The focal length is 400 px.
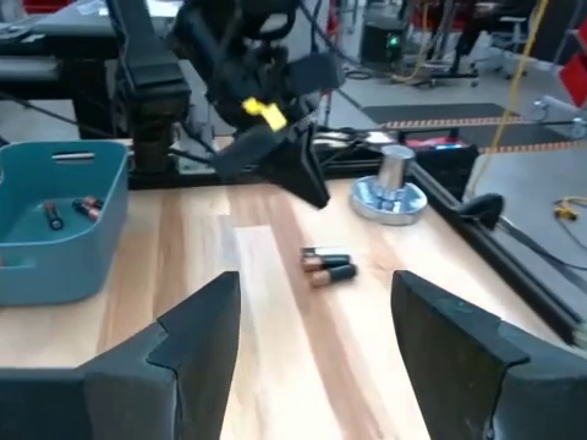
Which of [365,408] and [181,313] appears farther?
[365,408]

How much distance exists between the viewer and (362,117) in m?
3.311

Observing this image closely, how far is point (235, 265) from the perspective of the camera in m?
0.416

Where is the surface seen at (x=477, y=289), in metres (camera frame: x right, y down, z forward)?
(0.190, 0.071, 0.415)

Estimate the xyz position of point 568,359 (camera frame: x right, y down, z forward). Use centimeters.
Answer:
(4.2, 2.1, 6.2)

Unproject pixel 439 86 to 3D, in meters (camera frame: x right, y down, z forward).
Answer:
(1.584, -1.456, 4.358)

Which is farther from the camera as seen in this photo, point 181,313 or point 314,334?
point 314,334

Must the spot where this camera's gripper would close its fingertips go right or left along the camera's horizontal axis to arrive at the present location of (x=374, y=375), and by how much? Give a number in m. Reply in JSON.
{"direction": "right", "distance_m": 0.059}

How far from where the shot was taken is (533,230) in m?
2.169

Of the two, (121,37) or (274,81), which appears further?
(121,37)

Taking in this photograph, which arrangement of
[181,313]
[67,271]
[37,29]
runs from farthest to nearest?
[37,29], [67,271], [181,313]

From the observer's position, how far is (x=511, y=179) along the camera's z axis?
8.785 feet

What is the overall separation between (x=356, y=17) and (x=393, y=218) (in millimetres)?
5083

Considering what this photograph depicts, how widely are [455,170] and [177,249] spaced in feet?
5.850

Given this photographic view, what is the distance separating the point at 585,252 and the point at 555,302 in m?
2.049

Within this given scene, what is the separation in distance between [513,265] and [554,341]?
0.292 feet

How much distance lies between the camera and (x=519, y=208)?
236.1 cm

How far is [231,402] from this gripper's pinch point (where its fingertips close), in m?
0.218

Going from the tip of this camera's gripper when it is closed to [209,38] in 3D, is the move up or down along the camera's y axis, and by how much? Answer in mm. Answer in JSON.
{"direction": "up", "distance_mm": 171}

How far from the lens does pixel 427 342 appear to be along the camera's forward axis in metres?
0.085

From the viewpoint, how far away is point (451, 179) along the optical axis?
1963mm

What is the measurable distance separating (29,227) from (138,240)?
4.98 inches

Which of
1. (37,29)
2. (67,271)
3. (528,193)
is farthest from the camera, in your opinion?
(528,193)

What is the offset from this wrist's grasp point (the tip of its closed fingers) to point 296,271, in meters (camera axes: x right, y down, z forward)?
(-0.003, 0.036, 0.307)

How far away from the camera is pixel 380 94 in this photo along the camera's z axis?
391.0 centimetres

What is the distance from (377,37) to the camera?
15.083 ft

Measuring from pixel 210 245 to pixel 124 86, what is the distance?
215 millimetres
